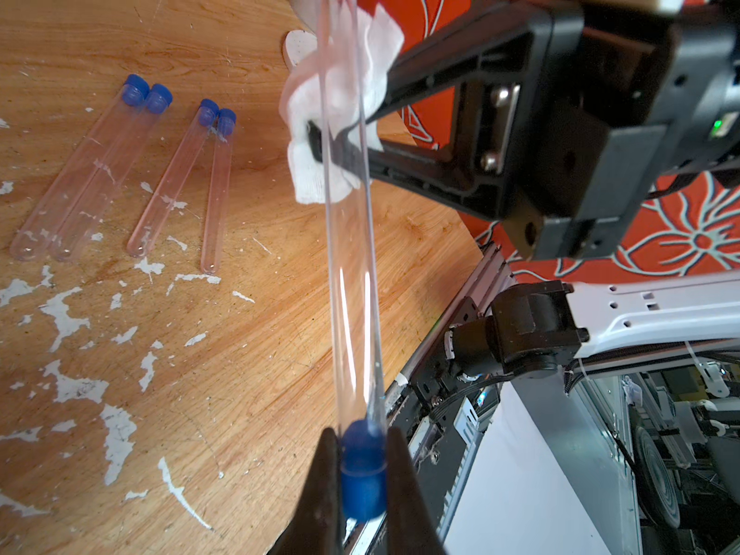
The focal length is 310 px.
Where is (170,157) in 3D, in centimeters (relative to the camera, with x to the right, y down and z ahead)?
(-16.8, -9.5, 25.8)

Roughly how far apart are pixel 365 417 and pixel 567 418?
0.64 meters

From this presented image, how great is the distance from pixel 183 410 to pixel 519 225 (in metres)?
0.22

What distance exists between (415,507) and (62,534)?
197 mm

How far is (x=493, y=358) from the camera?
0.36 meters

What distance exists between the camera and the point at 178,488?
0.19 m

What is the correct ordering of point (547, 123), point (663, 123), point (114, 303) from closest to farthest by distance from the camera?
point (663, 123)
point (547, 123)
point (114, 303)

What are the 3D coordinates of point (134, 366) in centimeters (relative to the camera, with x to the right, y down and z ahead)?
(-14.7, 5.2, 19.5)

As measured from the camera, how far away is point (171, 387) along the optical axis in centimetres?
20.4

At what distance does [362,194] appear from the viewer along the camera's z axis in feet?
0.33

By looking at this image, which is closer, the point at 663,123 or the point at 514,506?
the point at 663,123

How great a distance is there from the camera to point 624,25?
8.9 centimetres

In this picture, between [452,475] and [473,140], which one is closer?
[473,140]

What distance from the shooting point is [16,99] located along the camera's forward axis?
201mm

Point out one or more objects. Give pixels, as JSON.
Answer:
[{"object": "held test tube", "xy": [352, 288]}]

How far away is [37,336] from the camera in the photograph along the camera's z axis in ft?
0.56

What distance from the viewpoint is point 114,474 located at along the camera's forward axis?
0.571 ft

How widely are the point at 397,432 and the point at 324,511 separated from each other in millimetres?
30
